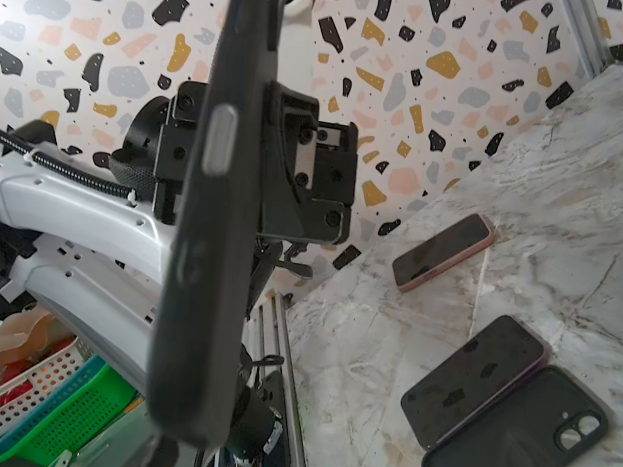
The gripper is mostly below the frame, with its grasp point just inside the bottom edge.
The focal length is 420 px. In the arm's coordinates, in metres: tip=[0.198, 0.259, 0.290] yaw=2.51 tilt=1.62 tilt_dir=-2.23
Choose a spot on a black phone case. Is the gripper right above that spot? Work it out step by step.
Black phone case: at (199, 263)
Spot straight below the gripper: (332, 452)
Gap right in the image ≈ 0.003 m
Gap up in the image ≈ 0.001 m
Image right, in the arm's axes = (cos(yaw), sin(yaw)) = (cos(2.51), sin(2.51)) = (-0.807, 0.590)
Image up, in the arm's axes = (-sin(yaw), cos(yaw)) = (-0.590, -0.807)
Move = gap right × image right + gap up × image up = 0.003 × (-0.807, 0.590) + 0.001 × (-0.590, -0.807) = (-0.003, 0.001) m
Target = tip + move = (0.198, 0.259) + (-0.003, 0.001) = (0.195, 0.260) m
Distance to move = √((-0.003)² + 0.001²) = 0.003 m
Lined up (within 0.02 m)? 0.003 < 0.02, so yes
